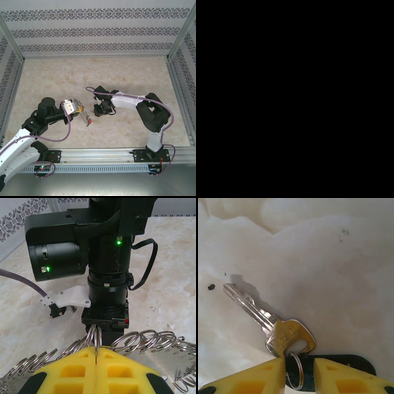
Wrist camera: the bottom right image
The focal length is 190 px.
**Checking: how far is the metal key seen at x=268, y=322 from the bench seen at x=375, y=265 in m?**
Roughly 0.057 m in a straight line.

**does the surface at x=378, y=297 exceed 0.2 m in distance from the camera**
No.

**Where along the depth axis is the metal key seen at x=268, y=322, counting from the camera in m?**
The camera is 0.096 m from the metal key seen at x=268, y=322.

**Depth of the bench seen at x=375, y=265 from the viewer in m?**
About 0.073 m.

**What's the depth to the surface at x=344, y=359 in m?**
Roughly 0.087 m from the viewpoint.

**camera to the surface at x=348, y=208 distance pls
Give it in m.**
0.070 m.

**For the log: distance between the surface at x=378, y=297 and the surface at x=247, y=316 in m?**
About 0.066 m apart.

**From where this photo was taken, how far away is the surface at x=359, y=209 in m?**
Close to 0.069 m.

